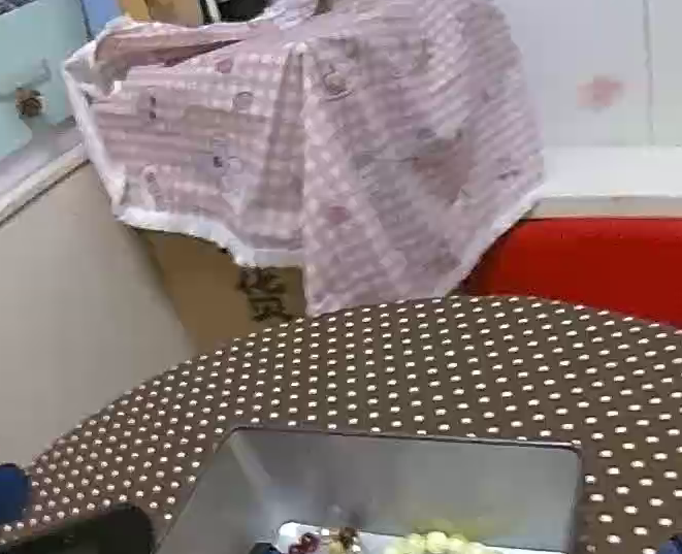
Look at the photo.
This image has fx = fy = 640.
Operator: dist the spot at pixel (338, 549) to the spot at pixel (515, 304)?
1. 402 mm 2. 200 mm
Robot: 2. 200 mm
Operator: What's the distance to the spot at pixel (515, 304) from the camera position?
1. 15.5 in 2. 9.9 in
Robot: 1. 15.5 in
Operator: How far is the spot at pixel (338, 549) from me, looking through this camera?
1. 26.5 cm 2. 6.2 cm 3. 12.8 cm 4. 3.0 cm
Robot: 1. 26.5 cm
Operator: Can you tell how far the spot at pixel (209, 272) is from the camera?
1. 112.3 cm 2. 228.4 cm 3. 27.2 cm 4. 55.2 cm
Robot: 1. 112.3 cm
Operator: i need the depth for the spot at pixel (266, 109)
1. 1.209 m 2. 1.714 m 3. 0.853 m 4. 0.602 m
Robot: 3. 0.853 m
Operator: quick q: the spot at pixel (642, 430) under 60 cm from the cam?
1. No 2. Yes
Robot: 2. Yes
